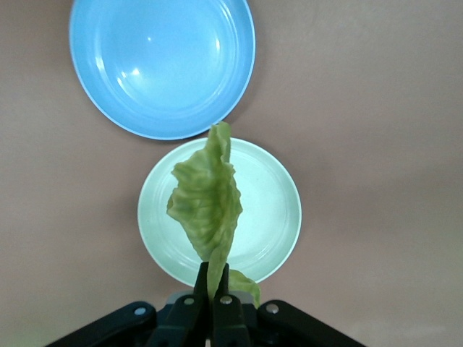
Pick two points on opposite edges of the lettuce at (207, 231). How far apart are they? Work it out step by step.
True size: about 6.8 cm
Opposite edges: (195, 152), (217, 288)
Size in pixels = sqrt((217 - 195)^2 + (288 - 152)^2) = 138 px
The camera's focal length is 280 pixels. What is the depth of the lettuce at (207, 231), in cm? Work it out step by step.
Depth = focal length * true size / size in pixels = 280 * 6.8 / 138 = 13.8 cm
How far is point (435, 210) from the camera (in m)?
0.357
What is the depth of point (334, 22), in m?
0.313
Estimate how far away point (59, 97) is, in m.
0.336
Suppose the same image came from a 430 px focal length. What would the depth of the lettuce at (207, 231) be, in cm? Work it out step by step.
Depth = focal length * true size / size in pixels = 430 * 6.8 / 138 = 21.2 cm
